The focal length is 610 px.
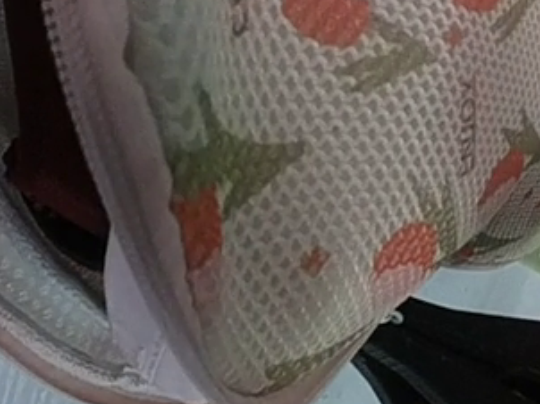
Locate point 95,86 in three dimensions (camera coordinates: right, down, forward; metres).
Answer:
(-0.021, -0.014, 0.072)

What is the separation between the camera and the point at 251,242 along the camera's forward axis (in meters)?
0.093

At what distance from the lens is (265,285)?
0.097 metres

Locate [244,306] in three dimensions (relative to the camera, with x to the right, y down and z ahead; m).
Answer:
(-0.004, 0.016, 0.095)

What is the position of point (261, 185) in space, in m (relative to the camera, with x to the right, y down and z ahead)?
(-0.001, -0.003, 0.091)

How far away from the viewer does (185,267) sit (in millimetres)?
87

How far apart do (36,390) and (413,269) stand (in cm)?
11.8

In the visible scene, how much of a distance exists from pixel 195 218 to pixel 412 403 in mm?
138

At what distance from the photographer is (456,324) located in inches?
6.87

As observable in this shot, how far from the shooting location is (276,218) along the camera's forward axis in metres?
0.095

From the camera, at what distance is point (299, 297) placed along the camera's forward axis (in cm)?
10.2

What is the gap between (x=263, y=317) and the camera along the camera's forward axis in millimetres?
99

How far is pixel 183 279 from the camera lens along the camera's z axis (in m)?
0.087

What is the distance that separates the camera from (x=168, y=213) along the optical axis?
0.083 metres
